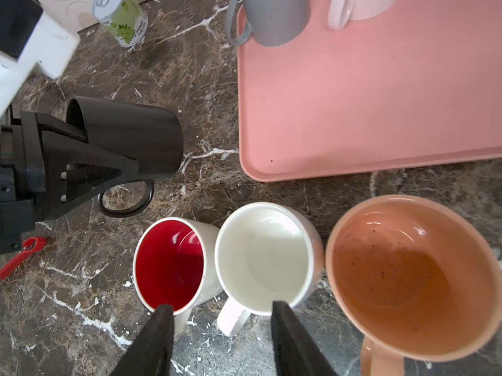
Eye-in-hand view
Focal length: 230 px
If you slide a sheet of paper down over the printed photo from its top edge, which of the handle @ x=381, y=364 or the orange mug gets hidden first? the orange mug
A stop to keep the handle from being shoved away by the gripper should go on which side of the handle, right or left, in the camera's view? right
